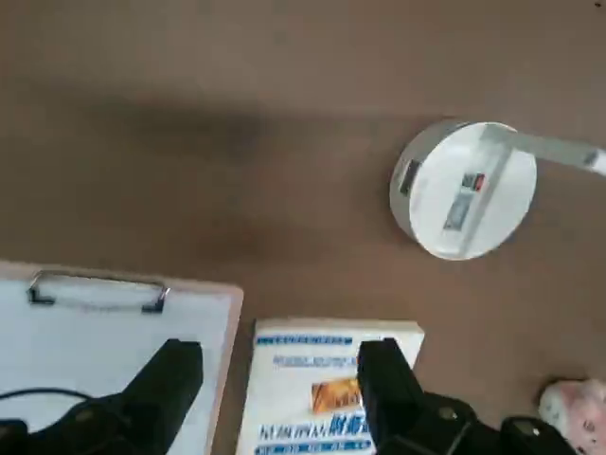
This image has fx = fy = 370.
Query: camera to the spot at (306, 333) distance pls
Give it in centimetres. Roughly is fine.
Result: 34
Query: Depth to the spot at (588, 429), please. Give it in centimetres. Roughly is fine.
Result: 42
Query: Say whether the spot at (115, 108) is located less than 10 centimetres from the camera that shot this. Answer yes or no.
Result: no
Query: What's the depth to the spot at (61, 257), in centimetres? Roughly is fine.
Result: 28
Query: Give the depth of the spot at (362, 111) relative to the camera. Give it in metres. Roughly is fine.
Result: 0.29
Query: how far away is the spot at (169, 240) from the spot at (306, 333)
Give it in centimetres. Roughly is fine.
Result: 15
